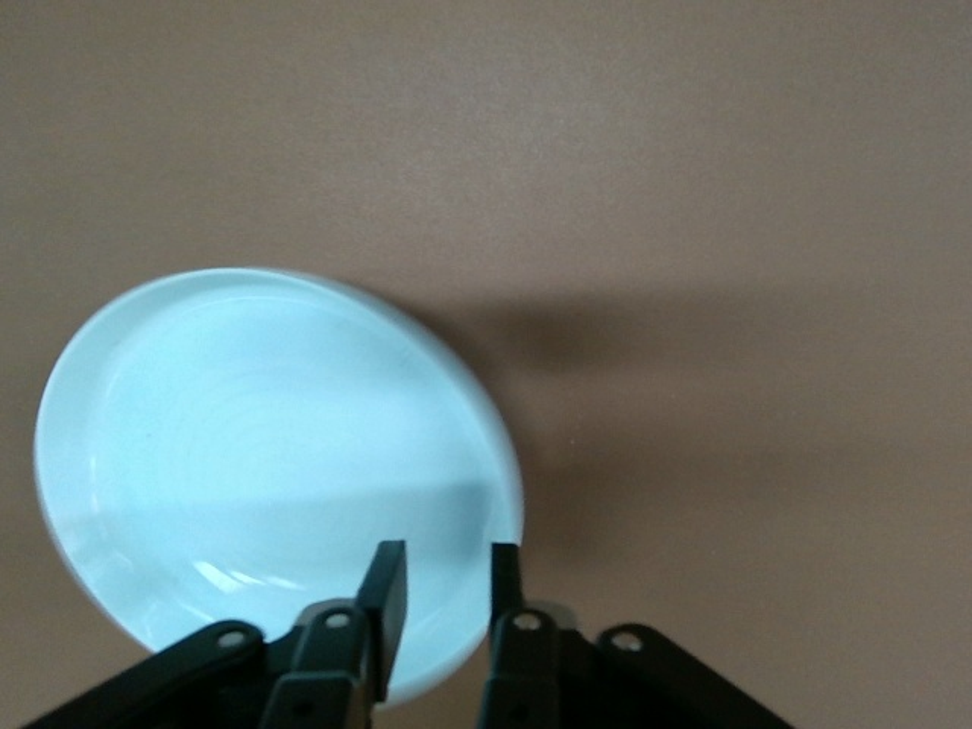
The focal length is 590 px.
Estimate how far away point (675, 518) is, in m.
0.236
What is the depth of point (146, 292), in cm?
20.4
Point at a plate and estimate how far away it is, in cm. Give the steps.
Pixel: (248, 426)
Opposite edges: (38, 419), (521, 527)
Size in the image = √((521 - 38)² + (527 - 419)²) = 495 px
Actual size ≈ 18.0 cm
Distance = focal length · actual size / size in the image = 590 · 18.0 / 495 = 21.5 cm
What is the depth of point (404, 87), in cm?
20.8
